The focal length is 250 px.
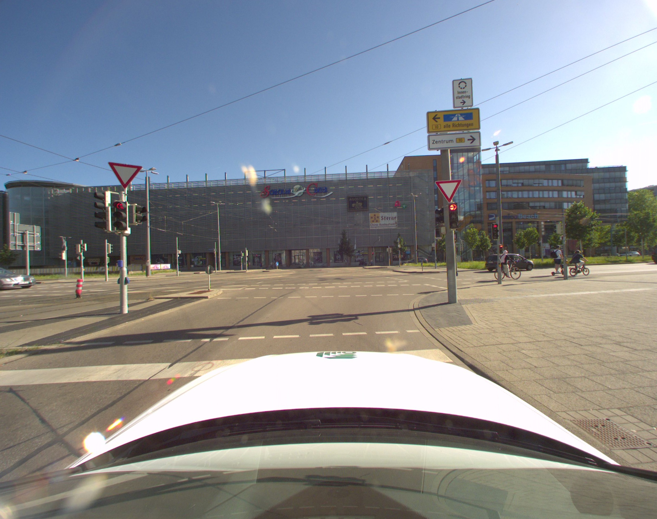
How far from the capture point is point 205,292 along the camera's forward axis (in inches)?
429

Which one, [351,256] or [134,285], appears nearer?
[134,285]

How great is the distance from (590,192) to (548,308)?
9524cm

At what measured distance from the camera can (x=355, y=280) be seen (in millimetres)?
16029

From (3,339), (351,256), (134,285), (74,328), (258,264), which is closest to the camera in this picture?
(3,339)

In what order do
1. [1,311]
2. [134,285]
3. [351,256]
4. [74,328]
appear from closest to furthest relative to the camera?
[74,328], [1,311], [134,285], [351,256]

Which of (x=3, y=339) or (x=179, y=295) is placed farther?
(x=179, y=295)

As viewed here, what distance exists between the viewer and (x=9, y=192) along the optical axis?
67248 millimetres

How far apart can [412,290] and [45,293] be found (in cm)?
1958

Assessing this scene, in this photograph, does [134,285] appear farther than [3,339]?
Yes

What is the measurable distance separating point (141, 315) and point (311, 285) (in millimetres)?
8062

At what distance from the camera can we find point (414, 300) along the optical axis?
8931mm

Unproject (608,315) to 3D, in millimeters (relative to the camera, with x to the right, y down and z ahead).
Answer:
(5927, 1227, 5288)

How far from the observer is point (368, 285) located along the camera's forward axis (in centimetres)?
1356

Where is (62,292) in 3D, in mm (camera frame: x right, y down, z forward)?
(-15073, 1895, 13716)

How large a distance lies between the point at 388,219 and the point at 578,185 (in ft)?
185

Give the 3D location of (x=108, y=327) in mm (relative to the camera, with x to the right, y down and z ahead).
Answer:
(-5144, 1558, 5630)

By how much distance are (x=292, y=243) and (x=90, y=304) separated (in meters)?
54.7

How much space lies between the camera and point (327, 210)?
62.9 m

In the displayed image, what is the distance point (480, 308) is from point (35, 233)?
115ft

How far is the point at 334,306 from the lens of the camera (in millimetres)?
7958

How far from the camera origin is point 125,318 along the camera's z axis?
21.5 feet

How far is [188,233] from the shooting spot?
6503 centimetres
